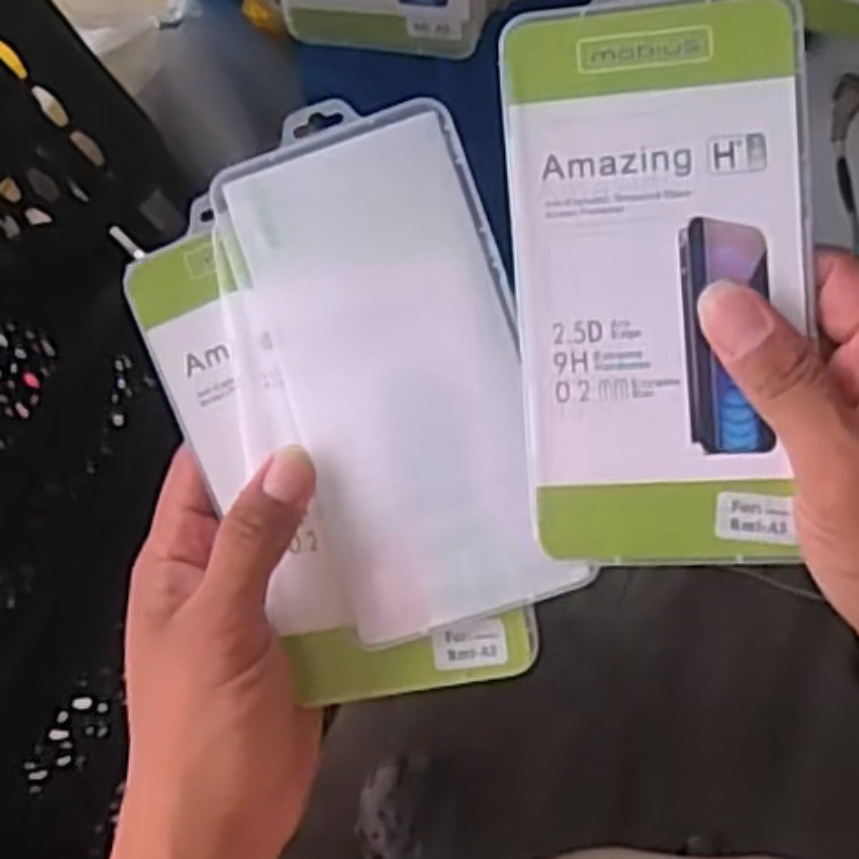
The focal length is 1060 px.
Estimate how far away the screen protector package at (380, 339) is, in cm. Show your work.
Edges: (320, 131), (489, 616)
True span ~ 18.1 cm
Span in pixels = sqrt((489 - 320)**2 + (616 - 131)**2) = 514 px
Depth = focal length * true span / span in pixels = 1060 * 18.1 / 514 = 37.3 cm
